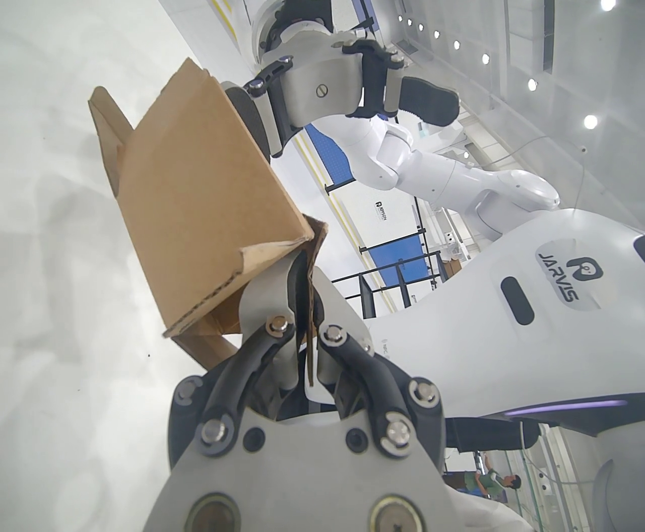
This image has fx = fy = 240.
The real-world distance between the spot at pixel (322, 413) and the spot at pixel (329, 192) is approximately 3356 mm.
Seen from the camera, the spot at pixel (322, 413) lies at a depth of 535 mm.
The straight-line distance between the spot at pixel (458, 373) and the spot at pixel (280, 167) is 2377 mm.
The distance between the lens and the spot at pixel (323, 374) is 90 mm.
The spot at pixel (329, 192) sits 3543 mm from the camera.
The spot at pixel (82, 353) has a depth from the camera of 204 mm.
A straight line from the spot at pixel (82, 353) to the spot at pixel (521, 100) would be 5988 mm long.
